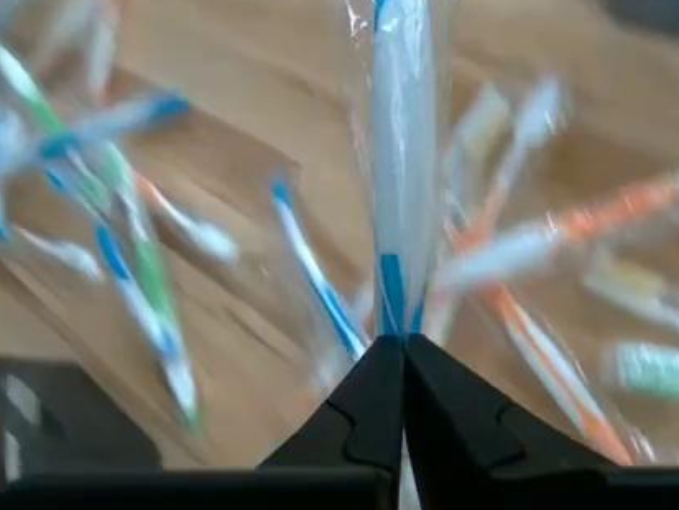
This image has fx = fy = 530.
Depth comparison between the point at <669, 17> and the point at <18, 333>: which is farther?
point at <18, 333>
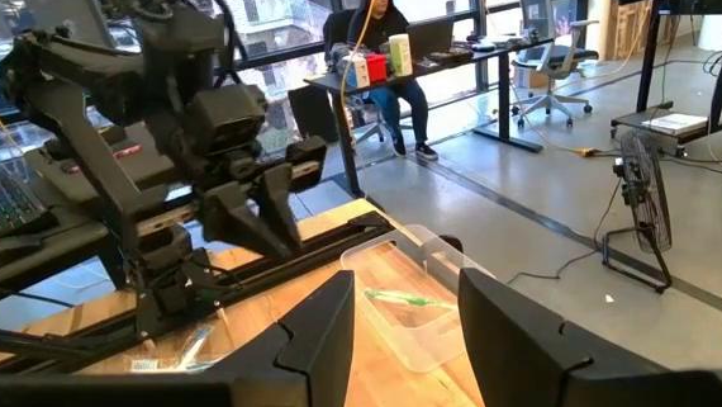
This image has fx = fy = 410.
Depth comparison between the point at <322, 46> and the seated person seen at <385, 48>: which is farther?
point at <322, 46>
